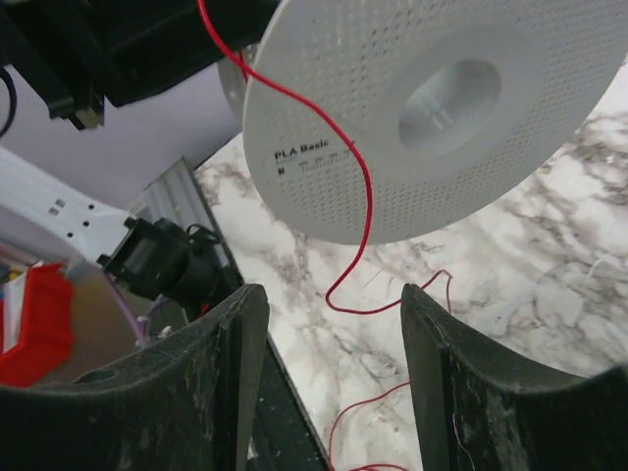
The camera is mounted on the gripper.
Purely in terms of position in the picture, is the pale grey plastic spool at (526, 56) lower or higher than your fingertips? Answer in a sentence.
The pale grey plastic spool at (526, 56) is higher in the picture.
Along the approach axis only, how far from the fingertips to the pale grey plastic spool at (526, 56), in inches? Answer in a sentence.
In the gripper's forward direction, the gap from the tips to the pale grey plastic spool at (526, 56) measures 4.0 inches.
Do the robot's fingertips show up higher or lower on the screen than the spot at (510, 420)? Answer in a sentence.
In the camera image, the robot's fingertips appear higher than the spot at (510, 420).
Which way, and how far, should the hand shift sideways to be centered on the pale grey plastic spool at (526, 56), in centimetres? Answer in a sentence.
The arm's lateral step to align the jaws with the pale grey plastic spool at (526, 56) is 8.5 centimetres to the right.
